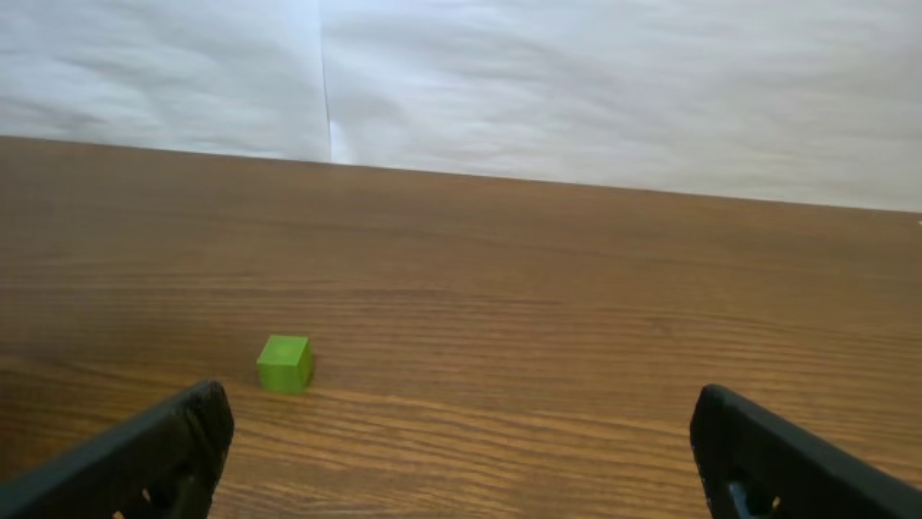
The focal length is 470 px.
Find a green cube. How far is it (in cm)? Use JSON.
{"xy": [285, 362], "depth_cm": 30.5}
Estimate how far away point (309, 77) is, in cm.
58.5
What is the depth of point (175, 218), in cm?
50.3
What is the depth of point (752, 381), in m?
0.348
